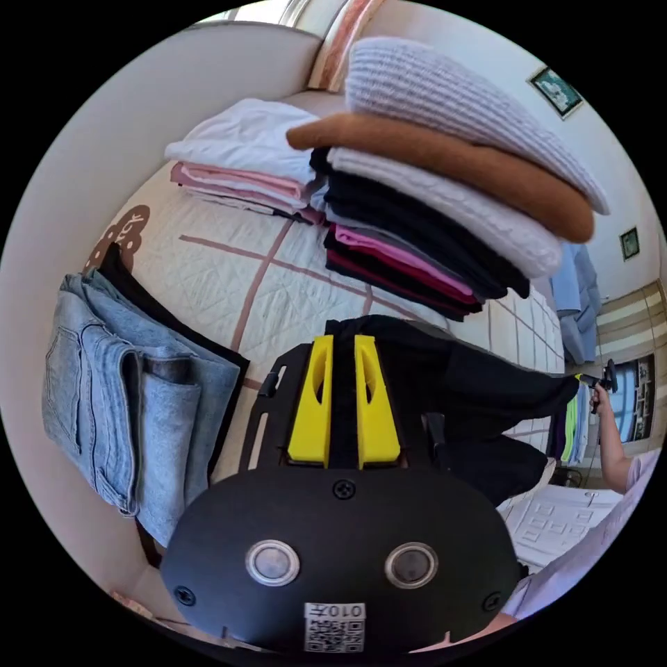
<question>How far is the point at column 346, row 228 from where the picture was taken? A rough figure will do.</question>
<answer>Around 23 cm.</answer>
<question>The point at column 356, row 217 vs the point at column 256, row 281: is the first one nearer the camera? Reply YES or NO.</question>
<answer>YES.</answer>
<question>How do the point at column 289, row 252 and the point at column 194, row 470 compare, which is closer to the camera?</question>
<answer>The point at column 194, row 470.</answer>
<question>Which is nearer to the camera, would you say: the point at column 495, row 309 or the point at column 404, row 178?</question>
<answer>The point at column 404, row 178 is in front.</answer>
